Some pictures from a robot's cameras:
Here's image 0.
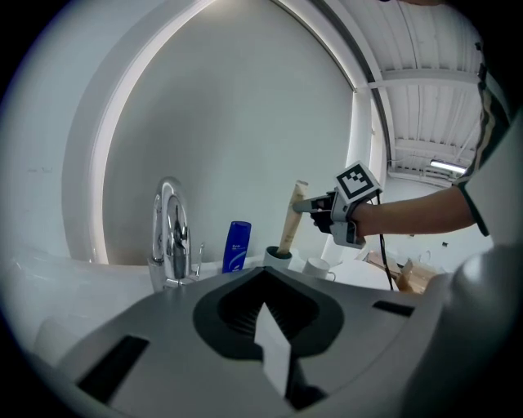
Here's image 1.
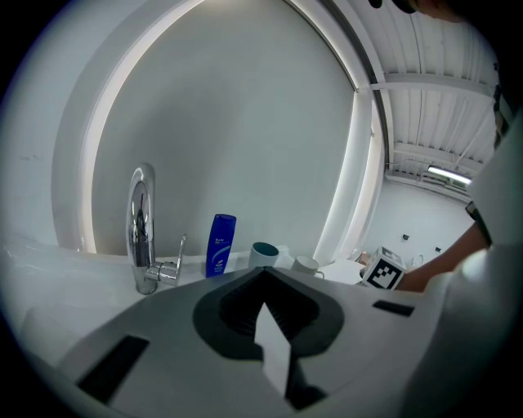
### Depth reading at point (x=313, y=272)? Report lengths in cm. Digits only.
35.4

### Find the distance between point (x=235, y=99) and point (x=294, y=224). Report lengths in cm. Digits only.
71.7

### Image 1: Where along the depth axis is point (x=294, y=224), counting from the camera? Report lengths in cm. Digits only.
77.2

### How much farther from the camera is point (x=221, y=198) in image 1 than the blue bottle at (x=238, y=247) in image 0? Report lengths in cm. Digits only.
17.6

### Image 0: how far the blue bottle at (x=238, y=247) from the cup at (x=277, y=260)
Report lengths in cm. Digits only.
11.6

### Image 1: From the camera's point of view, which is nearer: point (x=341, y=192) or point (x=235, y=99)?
point (x=235, y=99)

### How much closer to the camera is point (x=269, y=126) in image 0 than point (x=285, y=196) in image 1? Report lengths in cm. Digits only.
18.1

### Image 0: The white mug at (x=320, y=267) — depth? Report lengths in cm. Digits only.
36.3

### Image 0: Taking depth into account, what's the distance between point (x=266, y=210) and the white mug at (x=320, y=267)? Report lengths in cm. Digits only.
32.3

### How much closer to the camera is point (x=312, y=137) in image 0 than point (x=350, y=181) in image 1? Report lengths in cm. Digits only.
32.2

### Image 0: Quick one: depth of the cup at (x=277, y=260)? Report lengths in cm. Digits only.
31.1

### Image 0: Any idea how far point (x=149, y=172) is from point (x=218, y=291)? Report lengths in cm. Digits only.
39.9

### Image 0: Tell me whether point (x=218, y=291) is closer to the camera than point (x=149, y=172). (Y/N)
Y

